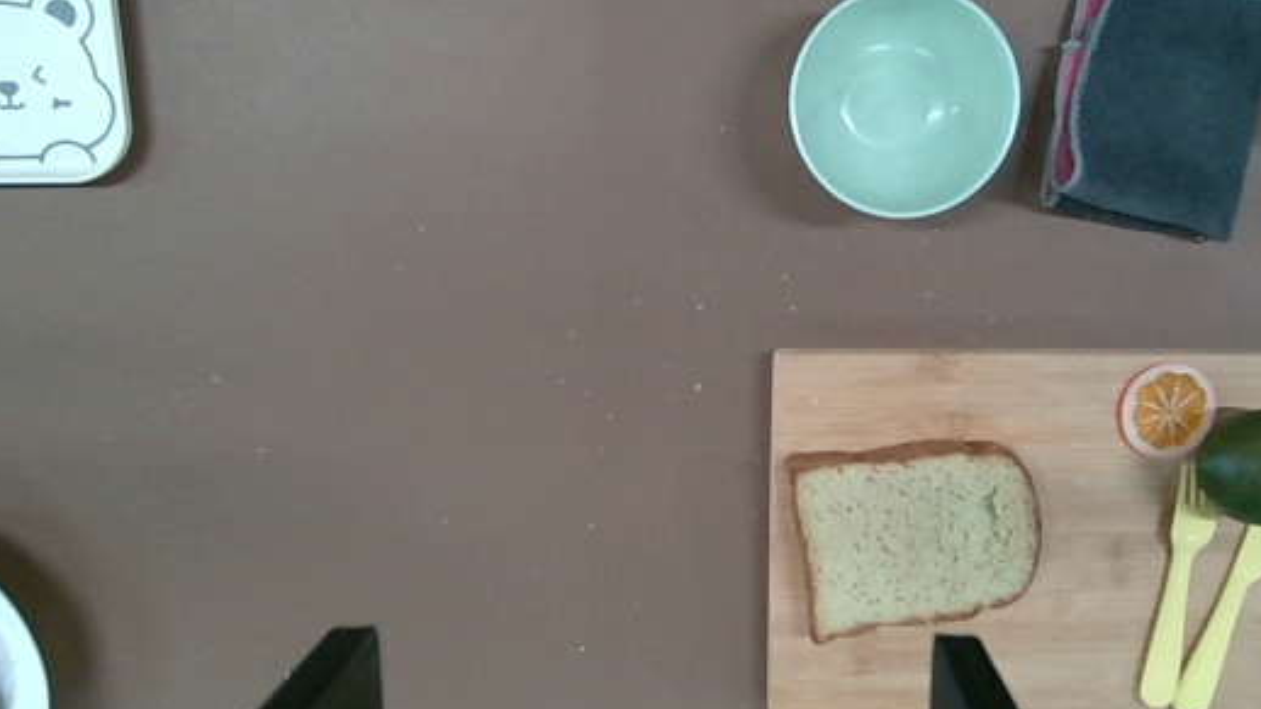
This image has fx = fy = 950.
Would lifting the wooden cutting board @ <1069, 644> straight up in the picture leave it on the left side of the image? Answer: No
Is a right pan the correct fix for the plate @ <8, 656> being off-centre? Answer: No
